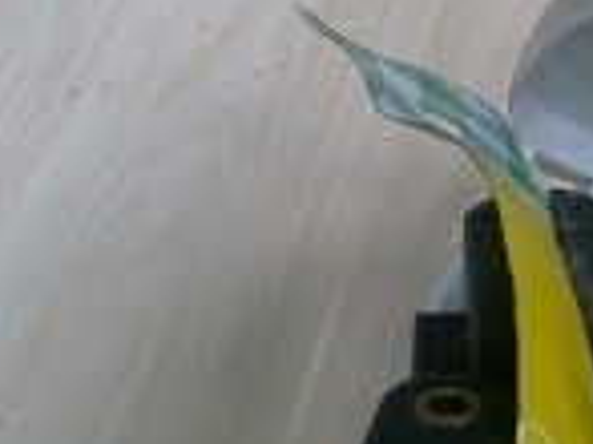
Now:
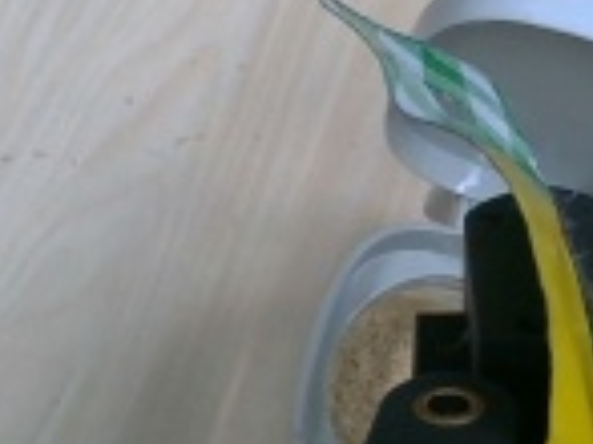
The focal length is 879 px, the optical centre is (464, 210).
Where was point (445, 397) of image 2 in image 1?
on the gripper
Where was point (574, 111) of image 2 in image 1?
out of view
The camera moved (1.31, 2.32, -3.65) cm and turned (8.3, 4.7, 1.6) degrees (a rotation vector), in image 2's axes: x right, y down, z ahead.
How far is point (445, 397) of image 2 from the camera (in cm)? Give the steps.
Same point in image 1: it moves with the camera, so can't triangulate
Depth ≈ 7.5 cm
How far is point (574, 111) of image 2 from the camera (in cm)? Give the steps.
Same point in image 1: out of view, so can't triangulate
Depth ≈ 19.3 cm
